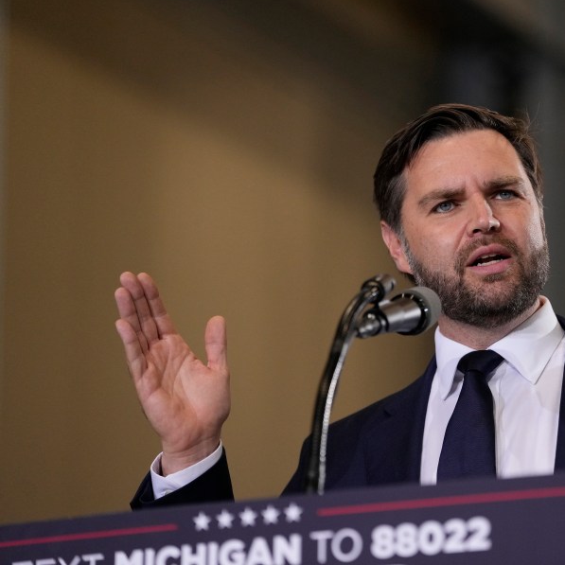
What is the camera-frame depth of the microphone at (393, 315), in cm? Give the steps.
Opposite edges: (362, 317), (440, 312)
Real size across the line of sight ≈ 7.1 cm
Size in the image = √((440 - 362)² + (317 - 312)²) = 78 px
Focal length ≈ 5620 px
Distance = focal length × real size / size in the image = 5620 × 7.1 / 78 = 511.6 cm
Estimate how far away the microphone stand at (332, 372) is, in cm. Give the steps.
Opposite edges: (384, 274), (307, 493)
Real size across the line of sight ≈ 20.8 cm
Size in the image = √((384 - 307)² + (493 - 274)²) = 232 px
Distance = focal length × real size / size in the image = 5620 × 20.8 / 232 = 503.9 cm
